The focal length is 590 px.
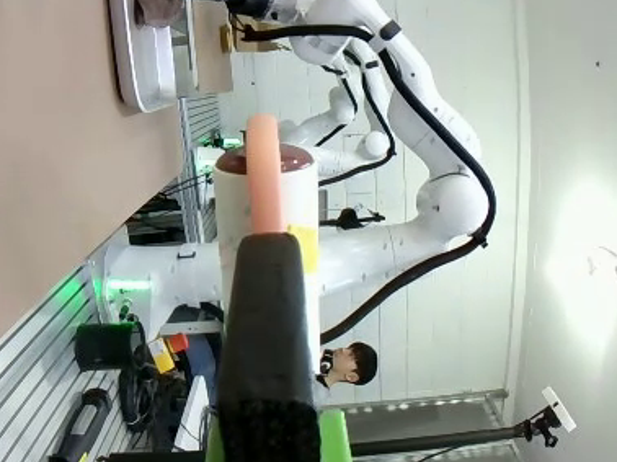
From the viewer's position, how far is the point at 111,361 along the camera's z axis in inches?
36.55

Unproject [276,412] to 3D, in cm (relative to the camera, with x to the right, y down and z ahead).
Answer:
(-0.5, 3.1, 9.7)

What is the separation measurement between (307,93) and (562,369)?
2.526m

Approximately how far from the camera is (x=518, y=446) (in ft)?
13.363

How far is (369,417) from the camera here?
4.671m

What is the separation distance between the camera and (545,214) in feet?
12.704

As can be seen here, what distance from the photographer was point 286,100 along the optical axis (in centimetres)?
401.0

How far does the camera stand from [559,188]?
365.3 centimetres

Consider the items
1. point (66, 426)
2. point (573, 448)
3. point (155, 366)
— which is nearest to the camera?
point (66, 426)

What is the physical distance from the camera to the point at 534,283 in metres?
4.115

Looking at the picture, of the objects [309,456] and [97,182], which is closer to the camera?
[309,456]

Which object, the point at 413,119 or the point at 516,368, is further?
the point at 516,368

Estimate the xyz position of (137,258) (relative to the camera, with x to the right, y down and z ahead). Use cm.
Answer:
(-31.8, 4.8, 106.8)

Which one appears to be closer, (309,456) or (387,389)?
(309,456)

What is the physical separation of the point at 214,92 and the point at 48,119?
197.9 cm

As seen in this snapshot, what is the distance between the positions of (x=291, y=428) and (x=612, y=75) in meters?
3.344

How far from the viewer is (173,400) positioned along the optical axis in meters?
1.275

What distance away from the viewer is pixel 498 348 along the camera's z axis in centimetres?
458.5

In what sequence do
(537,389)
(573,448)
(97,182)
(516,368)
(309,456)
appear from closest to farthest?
(309,456) < (97,182) < (573,448) < (537,389) < (516,368)

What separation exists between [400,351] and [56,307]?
13.104 feet

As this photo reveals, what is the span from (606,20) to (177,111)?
2.729 m

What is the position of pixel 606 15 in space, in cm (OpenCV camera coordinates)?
(163.8, -122.3, 284.7)

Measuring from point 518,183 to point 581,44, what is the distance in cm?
131.4
